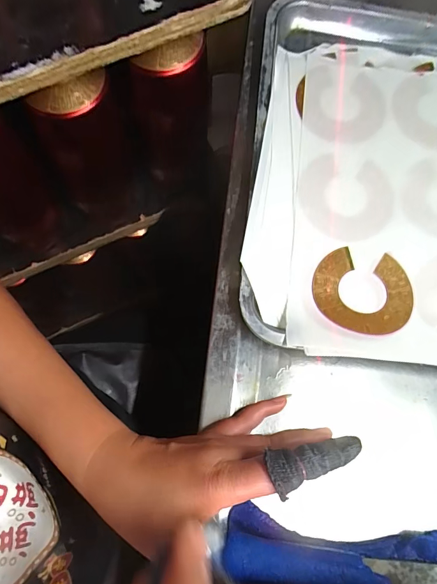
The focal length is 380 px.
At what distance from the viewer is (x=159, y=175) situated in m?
0.49

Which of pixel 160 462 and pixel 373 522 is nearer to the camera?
pixel 160 462

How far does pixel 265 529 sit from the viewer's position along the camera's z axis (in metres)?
0.26

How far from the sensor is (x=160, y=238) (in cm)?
64.5

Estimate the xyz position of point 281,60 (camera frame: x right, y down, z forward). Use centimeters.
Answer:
(5.8, -20.5, 41.9)

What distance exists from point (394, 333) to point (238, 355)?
127 mm

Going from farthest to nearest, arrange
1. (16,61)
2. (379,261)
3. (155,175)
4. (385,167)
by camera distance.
(155,175) → (385,167) → (379,261) → (16,61)

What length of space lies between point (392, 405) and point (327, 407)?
0.05 metres

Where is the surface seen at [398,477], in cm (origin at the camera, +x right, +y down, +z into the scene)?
(14.5, 15.2, 28.9)

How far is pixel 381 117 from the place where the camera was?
1.354ft

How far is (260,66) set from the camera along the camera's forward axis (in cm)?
39.9

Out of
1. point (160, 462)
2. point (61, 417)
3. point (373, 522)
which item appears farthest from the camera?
point (373, 522)

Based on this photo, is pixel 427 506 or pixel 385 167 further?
pixel 385 167

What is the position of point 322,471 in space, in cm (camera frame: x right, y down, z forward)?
(6.0, 10.6, 20.7)

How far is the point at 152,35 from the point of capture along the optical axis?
326 mm

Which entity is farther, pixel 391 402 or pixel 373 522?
pixel 391 402

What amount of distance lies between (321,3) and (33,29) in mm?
277

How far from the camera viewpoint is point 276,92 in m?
0.40

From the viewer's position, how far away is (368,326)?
12.48 inches

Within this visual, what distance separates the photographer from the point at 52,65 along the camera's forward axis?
305 millimetres

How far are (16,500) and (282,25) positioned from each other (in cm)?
46.7

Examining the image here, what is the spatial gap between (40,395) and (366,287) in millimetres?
271

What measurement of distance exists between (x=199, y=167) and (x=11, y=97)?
0.22 metres
